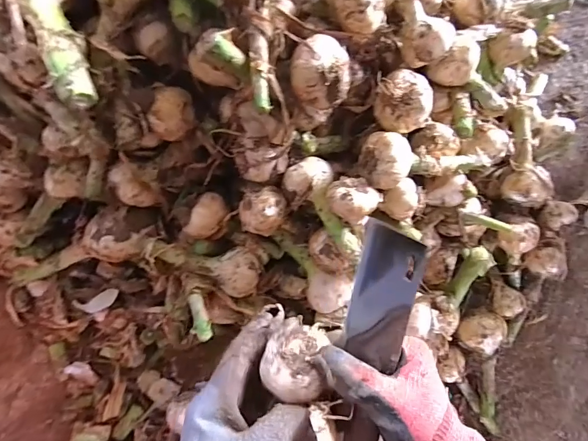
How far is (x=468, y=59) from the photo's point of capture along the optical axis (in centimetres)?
35.6

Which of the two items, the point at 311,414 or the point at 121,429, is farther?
the point at 121,429

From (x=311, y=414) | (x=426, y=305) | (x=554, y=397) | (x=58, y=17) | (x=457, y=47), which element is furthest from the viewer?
(x=554, y=397)

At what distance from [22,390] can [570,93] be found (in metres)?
0.830

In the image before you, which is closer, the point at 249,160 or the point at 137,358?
the point at 249,160

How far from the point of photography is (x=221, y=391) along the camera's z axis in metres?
0.284

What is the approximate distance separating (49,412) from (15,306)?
0.132 meters

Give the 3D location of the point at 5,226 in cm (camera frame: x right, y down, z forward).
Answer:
(-30.7, 0.5, 46.4)

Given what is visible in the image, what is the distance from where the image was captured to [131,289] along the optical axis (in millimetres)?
495

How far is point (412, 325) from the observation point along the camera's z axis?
39.3cm

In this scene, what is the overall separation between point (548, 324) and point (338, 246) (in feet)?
1.152

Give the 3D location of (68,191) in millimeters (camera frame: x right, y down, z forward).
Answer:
(-215, -30, 407)

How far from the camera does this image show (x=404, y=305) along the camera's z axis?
10.84 inches

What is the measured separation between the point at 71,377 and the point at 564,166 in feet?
2.324

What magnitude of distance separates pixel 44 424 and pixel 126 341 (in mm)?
135

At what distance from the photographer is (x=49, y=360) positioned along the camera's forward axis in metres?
0.509

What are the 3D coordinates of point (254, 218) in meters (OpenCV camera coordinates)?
(-0.033, -0.002, 0.367)

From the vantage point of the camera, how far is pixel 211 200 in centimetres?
39.8

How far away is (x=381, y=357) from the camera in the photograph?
288 millimetres

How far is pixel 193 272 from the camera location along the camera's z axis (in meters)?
0.415

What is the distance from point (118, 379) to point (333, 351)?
1.065ft

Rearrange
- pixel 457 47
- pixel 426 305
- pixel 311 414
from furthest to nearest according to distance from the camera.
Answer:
pixel 426 305 → pixel 457 47 → pixel 311 414

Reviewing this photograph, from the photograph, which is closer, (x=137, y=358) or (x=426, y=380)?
(x=426, y=380)
